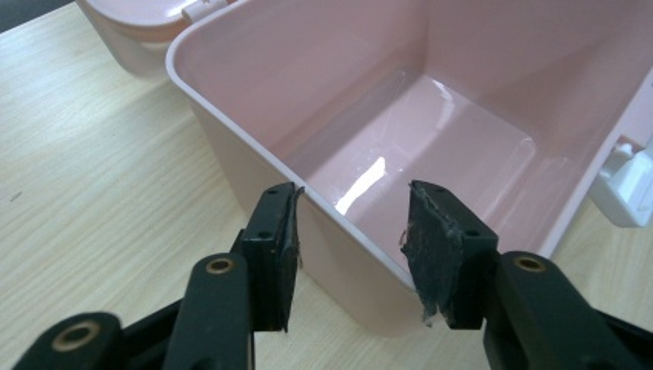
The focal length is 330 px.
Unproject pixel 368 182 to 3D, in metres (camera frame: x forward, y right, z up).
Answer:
(0.243, 0.032, 0.001)

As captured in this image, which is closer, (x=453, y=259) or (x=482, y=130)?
(x=453, y=259)

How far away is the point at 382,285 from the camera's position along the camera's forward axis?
3.92 inches

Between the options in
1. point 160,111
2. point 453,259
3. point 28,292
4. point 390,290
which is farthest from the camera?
point 160,111

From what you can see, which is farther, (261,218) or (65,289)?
(65,289)

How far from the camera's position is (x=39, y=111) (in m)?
0.284

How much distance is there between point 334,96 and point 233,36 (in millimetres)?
114

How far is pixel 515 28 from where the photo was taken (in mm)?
222

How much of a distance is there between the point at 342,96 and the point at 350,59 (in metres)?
0.032

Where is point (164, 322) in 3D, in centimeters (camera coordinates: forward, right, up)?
(6.3, -3.0, -2.6)

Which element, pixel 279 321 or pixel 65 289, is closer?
pixel 279 321

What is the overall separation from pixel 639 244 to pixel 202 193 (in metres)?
0.308

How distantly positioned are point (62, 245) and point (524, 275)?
271mm

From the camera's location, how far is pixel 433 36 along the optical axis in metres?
0.271

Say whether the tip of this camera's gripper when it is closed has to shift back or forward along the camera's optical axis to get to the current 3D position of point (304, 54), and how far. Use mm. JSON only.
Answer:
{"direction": "forward", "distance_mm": 90}

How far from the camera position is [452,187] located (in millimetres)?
242

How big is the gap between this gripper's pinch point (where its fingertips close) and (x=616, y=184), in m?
0.094

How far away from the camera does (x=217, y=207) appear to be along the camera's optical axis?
0.239 metres

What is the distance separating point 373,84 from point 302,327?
0.664 feet

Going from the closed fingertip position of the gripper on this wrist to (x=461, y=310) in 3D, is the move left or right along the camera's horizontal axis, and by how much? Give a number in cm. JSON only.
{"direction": "right", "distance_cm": 1.8}

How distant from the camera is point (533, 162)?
0.252m

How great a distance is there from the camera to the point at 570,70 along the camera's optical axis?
0.703 ft

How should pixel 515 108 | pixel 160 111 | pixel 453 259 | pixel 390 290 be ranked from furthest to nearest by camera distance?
pixel 160 111
pixel 515 108
pixel 390 290
pixel 453 259

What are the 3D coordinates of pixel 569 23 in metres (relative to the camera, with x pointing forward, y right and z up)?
(0.199, 0.147, 0.097)

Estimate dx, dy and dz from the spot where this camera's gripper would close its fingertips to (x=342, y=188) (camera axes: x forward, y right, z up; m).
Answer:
(0.128, 0.002, 0.003)

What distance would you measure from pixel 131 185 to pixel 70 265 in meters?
0.065

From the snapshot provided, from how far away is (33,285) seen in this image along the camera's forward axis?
21.1 cm
